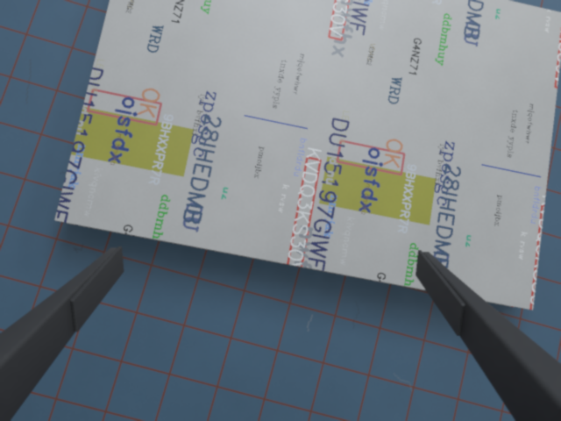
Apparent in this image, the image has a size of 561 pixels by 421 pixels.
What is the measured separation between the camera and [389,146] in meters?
0.207

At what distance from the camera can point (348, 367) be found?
0.686 feet

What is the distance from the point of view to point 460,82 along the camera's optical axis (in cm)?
21.4

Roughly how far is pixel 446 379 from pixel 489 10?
0.570 ft

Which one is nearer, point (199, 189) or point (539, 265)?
point (199, 189)

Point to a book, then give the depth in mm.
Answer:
[326,134], 205 mm

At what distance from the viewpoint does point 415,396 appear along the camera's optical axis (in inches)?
8.28

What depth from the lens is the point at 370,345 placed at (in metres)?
0.211

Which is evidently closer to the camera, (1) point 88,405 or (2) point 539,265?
(1) point 88,405

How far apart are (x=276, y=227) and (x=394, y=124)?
2.79 inches

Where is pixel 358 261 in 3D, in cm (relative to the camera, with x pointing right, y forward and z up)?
(3.4, 20.0, -2.2)

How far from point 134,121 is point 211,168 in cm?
3.9

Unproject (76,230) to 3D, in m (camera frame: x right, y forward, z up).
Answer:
(-0.090, 0.206, -0.009)

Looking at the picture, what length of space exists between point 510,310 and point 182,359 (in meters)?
0.153

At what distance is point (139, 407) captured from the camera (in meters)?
0.199

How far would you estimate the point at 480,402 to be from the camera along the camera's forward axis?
0.213m

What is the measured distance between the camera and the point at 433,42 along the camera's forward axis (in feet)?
0.706
